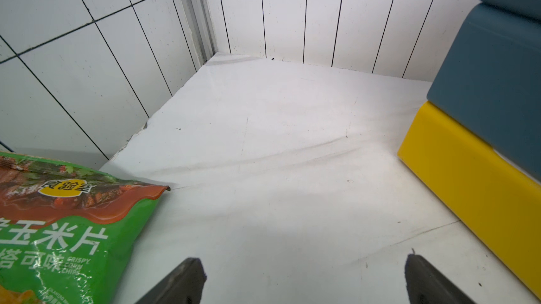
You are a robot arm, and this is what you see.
Looking down the gripper's axis, how far ahead of the tips is the yellow strip @ (537, 233)? Answer: 4.6 centimeters
side-to-side offset of the yellow strip @ (537, 233) from fingertips Answer: 17.3 centimeters to the right
